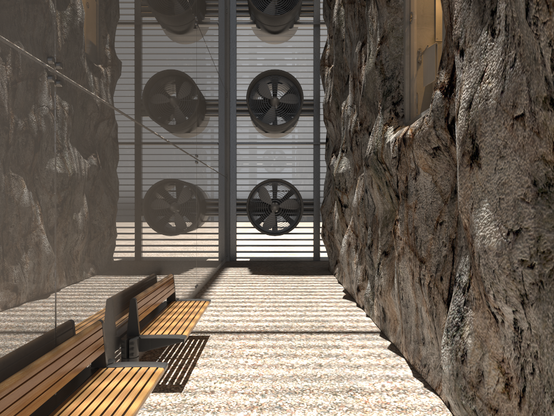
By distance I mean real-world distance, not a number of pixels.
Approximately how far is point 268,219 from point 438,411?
34.8 feet

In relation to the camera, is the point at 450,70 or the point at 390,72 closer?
the point at 450,70

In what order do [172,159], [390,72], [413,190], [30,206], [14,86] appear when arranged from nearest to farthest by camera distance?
[14,86] → [30,206] → [413,190] → [390,72] → [172,159]

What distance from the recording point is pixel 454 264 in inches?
163

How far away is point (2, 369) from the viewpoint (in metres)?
2.67

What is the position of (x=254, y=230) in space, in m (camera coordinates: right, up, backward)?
(-0.69, -0.70, -15.70)

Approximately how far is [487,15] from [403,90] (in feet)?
9.06

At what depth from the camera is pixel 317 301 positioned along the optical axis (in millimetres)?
8839

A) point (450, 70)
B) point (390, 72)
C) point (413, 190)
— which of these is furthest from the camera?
point (390, 72)

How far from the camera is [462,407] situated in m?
3.57

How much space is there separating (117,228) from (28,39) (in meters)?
2.06

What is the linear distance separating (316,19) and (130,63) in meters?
11.7

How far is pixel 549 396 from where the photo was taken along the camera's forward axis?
2813 mm

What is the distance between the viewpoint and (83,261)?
3811mm

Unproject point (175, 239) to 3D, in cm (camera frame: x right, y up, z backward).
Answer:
(-147, -46, -740)

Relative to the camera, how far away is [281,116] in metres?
15.6

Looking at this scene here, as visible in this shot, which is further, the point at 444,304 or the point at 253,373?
the point at 253,373

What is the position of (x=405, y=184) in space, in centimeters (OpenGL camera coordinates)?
(128, 23, -509)

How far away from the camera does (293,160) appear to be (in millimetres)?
15695

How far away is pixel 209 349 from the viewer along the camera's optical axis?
19.3 feet

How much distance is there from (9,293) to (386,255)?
15.3 feet

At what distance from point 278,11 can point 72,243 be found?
13.4 m
